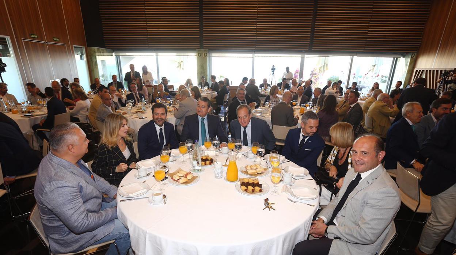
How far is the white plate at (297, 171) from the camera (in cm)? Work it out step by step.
Edge pixels: (283, 170), (308, 172)
True size ≈ 27.6 cm
Size in pixels = √((308 − 283)² + (172 − 170)²) = 25 px
Focal length ≈ 210 px
Depth = focal length × true size ÷ size in pixels = 210 × 27.6 ÷ 25 = 231.8 cm
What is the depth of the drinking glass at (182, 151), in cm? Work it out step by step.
Edge pixels: (181, 142), (185, 160)
True size ≈ 24.6 cm
Size in pixels = √((185 − 181)² + (160 − 142)²) = 18 px
Depth = focal length × true size ÷ size in pixels = 210 × 24.6 ÷ 18 = 287.0 cm
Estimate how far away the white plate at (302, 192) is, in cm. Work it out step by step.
Edge pixels: (287, 190), (318, 194)
True size ≈ 29.7 cm
Size in pixels = √((318 − 287)² + (194 − 190)²) = 31 px
Depth = focal length × true size ÷ size in pixels = 210 × 29.7 ÷ 31 = 201.2 cm
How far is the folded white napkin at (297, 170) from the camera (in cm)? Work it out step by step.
Edge pixels: (287, 170), (308, 171)
True size ≈ 23.5 cm
Size in pixels = √((308 − 287)² + (171 − 170)²) = 21 px
Depth = focal length × true size ÷ size in pixels = 210 × 23.5 ÷ 21 = 235.0 cm
